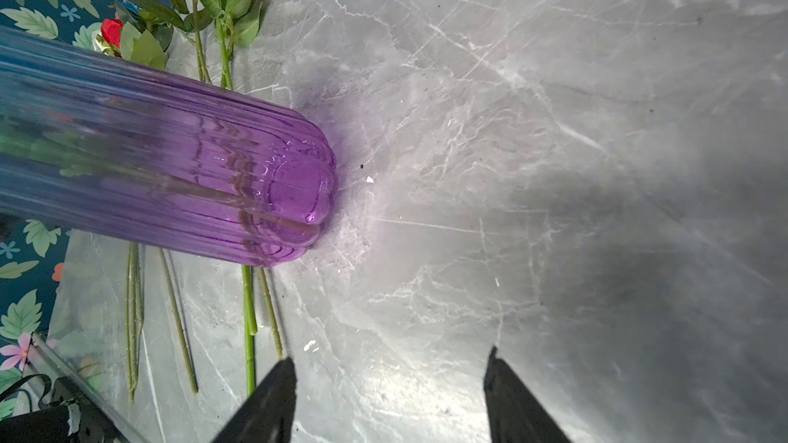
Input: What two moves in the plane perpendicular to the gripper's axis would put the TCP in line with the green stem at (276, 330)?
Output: Left: 79 mm, down: 105 mm
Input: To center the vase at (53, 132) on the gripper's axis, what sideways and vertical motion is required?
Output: Left: 144 mm, up: 47 mm
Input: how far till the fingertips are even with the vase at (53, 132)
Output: 76 mm
